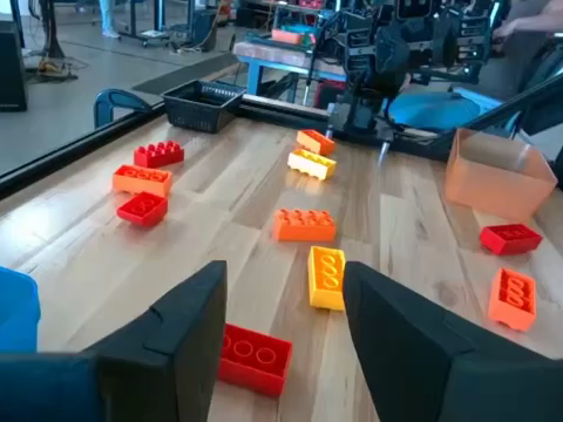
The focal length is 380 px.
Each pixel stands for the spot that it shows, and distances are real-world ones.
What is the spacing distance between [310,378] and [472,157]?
0.577 meters

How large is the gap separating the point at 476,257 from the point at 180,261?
0.337 metres

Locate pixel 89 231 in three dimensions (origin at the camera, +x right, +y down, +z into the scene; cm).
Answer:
(-19.4, 2.1, 37.2)

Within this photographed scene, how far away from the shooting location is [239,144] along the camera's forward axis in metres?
0.635

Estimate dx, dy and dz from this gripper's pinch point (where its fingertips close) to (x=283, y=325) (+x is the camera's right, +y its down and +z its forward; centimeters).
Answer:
(-0.2, 7.4, 20.2)

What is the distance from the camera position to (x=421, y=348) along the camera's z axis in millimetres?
70

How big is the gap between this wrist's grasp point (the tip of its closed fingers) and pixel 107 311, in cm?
23.6

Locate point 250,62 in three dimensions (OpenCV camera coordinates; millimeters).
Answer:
(-143, -674, 1723)

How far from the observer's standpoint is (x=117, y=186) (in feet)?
1.441

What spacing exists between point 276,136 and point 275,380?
518 millimetres

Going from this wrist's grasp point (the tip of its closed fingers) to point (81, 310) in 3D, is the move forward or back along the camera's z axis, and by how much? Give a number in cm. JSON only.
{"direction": "forward", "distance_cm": 17.7}

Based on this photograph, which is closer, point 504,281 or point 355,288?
point 355,288

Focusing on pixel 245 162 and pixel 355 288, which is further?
pixel 245 162

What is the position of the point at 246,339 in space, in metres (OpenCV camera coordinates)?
(-0.025, 0.092, 0.269)

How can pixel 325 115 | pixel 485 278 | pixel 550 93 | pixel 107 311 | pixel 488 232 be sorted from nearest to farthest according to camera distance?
pixel 107 311
pixel 485 278
pixel 488 232
pixel 550 93
pixel 325 115

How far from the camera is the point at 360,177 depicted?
0.596 meters

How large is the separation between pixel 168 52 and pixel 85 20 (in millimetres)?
1460

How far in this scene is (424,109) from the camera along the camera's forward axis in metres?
0.726

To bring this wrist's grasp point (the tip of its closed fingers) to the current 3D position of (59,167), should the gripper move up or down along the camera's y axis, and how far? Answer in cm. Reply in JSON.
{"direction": "up", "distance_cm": 7.7}

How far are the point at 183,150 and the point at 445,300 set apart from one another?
1.273 feet

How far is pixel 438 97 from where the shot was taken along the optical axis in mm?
721

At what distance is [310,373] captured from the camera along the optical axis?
276 millimetres

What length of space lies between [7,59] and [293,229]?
3326 mm

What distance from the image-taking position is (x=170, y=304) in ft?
0.246

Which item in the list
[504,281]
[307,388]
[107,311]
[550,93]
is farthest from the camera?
[550,93]

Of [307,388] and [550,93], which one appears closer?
[307,388]

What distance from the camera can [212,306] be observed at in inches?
3.08
